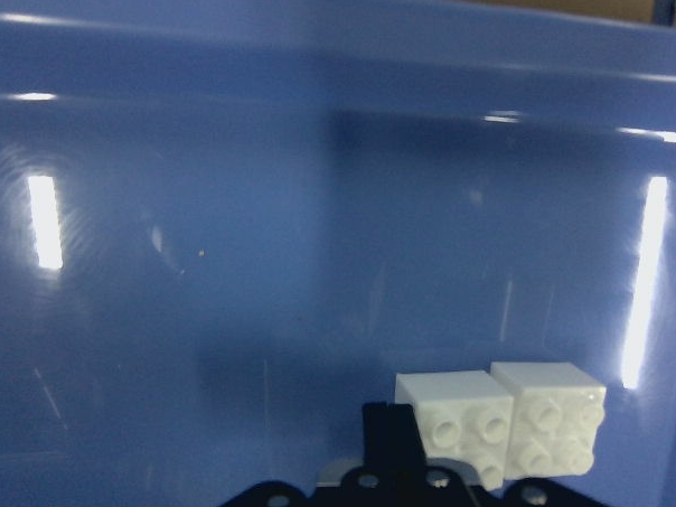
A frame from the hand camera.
Question: Say the depth of the spot at (398,146).
Answer: 6.1 inches

Question: Less than 3.4 inches from the camera: is that where the spot at (653,67) is? (Y/N)
Answer: N

Question: Between the spot at (485,6) and the blocks near (500,422), which is at greater depth?
Answer: The blocks near (500,422)

Question: how far away is the spot at (613,463) from the camera in this shot
Answer: 8.0 inches

Question: Give the depth of the spot at (578,318) relative to the camera.
Answer: 7.3 inches

